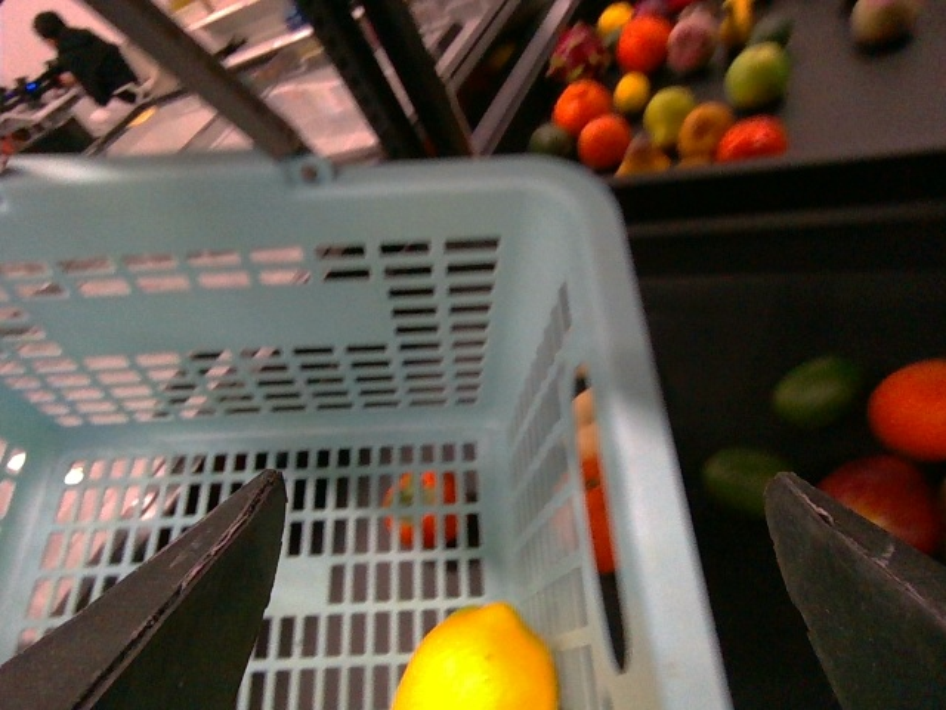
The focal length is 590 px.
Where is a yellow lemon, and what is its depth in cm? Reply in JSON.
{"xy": [476, 657], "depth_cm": 26.1}
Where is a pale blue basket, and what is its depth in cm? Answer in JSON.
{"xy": [371, 296], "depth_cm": 29.5}
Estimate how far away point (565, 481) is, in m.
0.26
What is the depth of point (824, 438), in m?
0.54
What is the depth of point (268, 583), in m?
0.09
